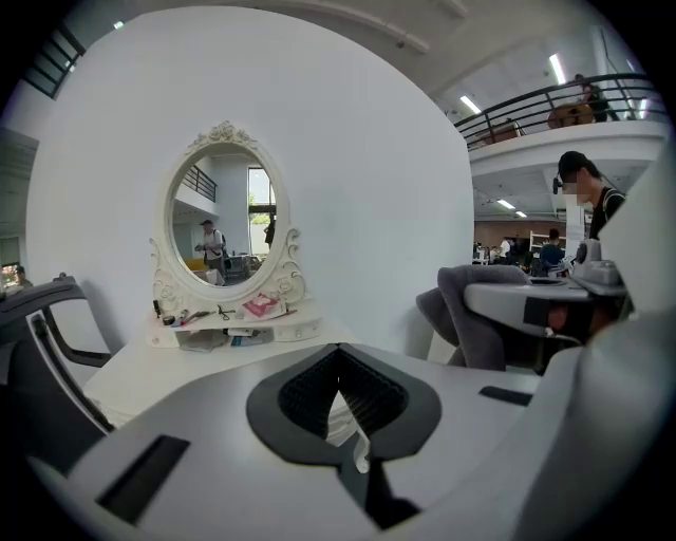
Can you see whether the point at (355, 364) or the point at (360, 179) is farther from the camera? the point at (360, 179)
Tell me the distance from the camera to the point at (340, 247). Roughly is fine. Spell it out. seventy-one centimetres
How far away from the viewer does the point at (269, 221) sit? Roughly is fine. Spell it out. sixty centimetres
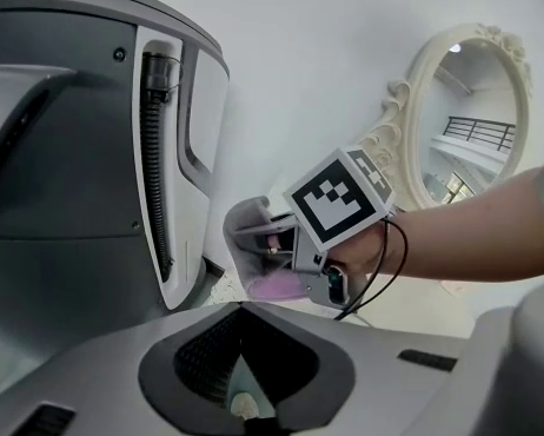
Can you see whether the point at (173, 189) or the point at (237, 140) is farther from the camera? the point at (237, 140)
Tell me the distance from the camera to the point at (254, 233). Roughly is fine. Spell it out. twenty-two centimetres
How far away from the viewer does the point at (395, 220) sit? Roughly is fine. Spell it out. seventeen centimetres
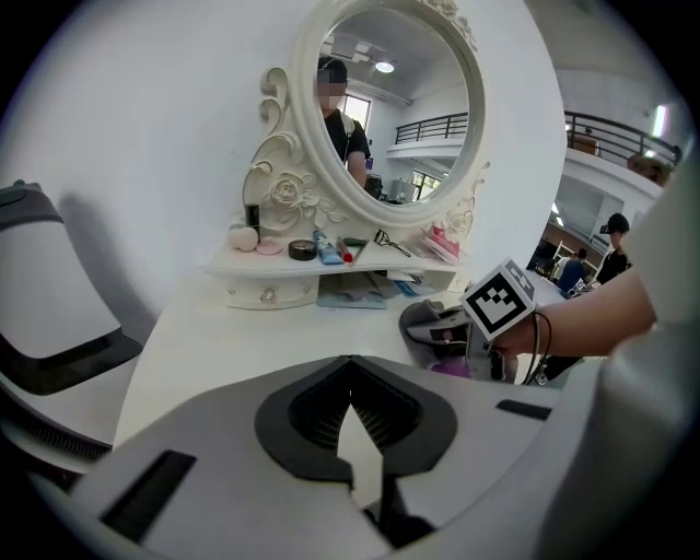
Can you see whether the point at (280, 273) or the point at (231, 201) is farther from the camera? the point at (231, 201)
Tell me the distance from the camera to the point at (267, 389). Roughly is fine. Spell it out. six centimetres
How far away from the viewer does the point at (258, 163) sit? Roughly is fine. Spell it out. twenty-four centimetres
